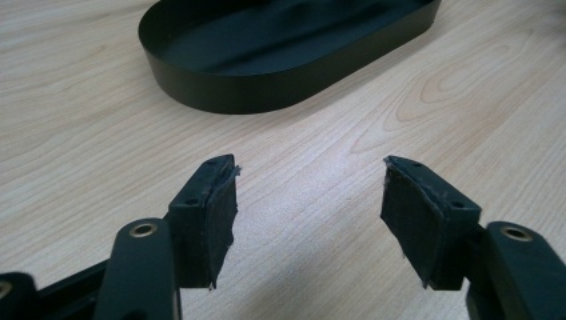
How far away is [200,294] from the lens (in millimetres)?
123

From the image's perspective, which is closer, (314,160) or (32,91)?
(314,160)

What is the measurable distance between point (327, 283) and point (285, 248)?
24 mm

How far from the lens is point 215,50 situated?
0.244 meters

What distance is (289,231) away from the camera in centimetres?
14.2

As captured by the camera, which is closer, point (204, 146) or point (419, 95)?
point (204, 146)

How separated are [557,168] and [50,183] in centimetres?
28.8

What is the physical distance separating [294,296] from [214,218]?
0.067 meters

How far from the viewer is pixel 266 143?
0.179m

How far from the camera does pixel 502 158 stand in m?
0.173

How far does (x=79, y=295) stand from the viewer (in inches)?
2.40

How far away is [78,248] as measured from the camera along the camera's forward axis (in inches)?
5.31

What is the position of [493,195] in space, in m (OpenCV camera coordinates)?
(0.114, 0.019, 0.156)

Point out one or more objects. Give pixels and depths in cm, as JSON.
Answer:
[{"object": "tray wall", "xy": [267, 90], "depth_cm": 18.4}]

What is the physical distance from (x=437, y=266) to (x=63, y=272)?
14.9 centimetres

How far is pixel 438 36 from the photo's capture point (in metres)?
0.263

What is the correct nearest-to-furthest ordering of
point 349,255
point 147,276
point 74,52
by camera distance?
point 147,276 < point 349,255 < point 74,52

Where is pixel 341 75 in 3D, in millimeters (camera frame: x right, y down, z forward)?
(43, -64, 218)
